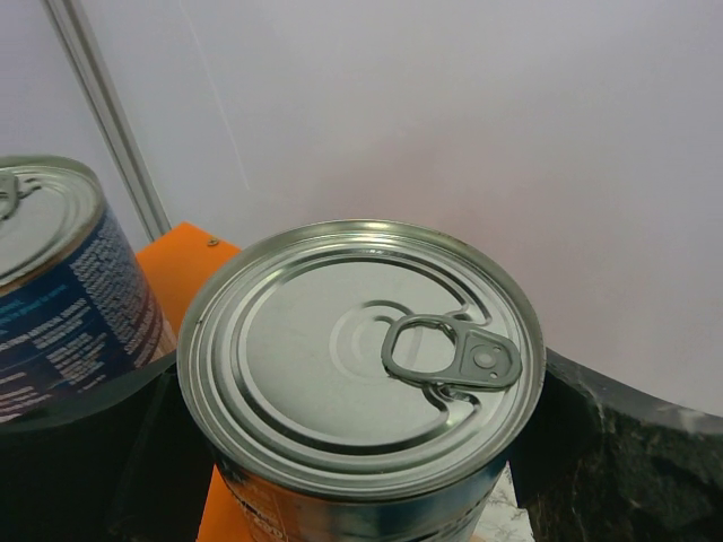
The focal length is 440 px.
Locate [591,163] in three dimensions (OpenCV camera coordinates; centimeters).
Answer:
(15.9, -8.0, 30.8)

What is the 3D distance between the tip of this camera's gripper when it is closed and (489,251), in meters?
0.28

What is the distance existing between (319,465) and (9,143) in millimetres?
641

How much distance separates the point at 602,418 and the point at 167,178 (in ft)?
2.21

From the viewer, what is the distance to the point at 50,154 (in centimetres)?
57.9

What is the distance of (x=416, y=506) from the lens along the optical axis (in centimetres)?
7.9

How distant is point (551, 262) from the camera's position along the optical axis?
1.233 feet

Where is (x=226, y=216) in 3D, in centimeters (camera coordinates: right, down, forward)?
(-19.4, -8.4, 61.6)

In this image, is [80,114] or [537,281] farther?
[80,114]

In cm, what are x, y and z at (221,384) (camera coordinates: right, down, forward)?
(-3.0, 2.2, 9.2)

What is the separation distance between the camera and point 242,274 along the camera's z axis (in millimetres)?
115

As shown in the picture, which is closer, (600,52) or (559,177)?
(600,52)

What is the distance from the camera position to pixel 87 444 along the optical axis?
0.07 metres

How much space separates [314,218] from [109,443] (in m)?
0.45

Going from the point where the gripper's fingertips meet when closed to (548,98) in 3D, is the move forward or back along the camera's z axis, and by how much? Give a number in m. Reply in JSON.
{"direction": "forward", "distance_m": 0.149}

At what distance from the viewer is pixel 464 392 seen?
89 mm

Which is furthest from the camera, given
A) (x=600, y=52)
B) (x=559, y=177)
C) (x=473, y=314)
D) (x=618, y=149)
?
(x=559, y=177)

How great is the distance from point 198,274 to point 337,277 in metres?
0.20

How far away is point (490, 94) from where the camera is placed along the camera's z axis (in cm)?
31.7

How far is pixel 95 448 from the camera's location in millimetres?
69

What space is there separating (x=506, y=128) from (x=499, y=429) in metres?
0.29

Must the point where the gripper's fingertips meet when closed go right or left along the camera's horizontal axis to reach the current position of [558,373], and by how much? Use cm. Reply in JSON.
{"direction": "right", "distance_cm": 4.3}

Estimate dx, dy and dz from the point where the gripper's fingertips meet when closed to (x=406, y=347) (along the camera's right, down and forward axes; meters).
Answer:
(0.010, -0.003, -0.052)

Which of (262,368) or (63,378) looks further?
(63,378)

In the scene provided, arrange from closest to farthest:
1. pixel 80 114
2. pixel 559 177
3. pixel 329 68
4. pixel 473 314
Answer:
pixel 473 314 < pixel 559 177 < pixel 329 68 < pixel 80 114

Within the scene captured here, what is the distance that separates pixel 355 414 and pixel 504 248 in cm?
33.6

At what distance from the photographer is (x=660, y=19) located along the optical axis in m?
0.24
